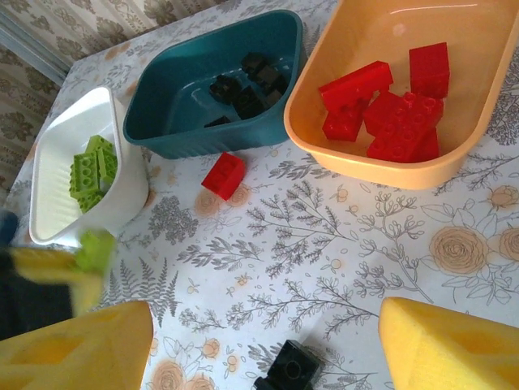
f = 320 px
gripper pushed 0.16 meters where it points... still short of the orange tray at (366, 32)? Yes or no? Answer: yes
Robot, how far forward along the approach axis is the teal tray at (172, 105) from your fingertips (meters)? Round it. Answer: Close to 0.43 meters.
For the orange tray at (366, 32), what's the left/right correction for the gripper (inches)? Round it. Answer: For the orange tray at (366, 32): 5 inches right.
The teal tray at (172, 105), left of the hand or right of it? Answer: I'd say left.
